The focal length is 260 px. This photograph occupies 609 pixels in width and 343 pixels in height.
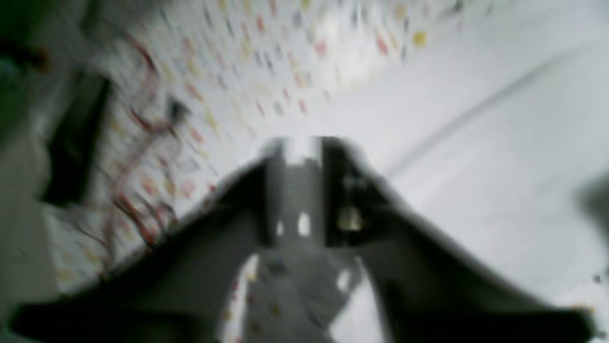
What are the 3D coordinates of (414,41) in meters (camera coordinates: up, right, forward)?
(0.123, 0.097, 0.238)

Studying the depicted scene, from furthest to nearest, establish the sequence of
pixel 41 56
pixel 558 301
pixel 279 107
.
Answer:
1. pixel 41 56
2. pixel 279 107
3. pixel 558 301

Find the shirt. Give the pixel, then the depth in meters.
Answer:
(499,143), 0.209 meters

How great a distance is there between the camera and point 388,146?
236mm

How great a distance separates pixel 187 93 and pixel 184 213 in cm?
14.1

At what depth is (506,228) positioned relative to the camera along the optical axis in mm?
201

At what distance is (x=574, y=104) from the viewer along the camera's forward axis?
197 mm

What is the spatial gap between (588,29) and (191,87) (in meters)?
0.38

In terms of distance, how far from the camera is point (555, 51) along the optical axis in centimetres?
20.4

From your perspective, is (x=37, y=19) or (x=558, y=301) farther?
(x=37, y=19)

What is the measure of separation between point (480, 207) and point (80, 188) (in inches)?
17.45

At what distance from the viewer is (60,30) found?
1.225ft

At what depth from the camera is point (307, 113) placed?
26.2cm

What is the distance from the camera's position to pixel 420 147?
22.7 cm

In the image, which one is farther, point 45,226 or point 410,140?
point 45,226

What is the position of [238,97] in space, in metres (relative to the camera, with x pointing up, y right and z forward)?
(0.085, -0.079, 0.287)

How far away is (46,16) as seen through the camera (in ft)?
1.29
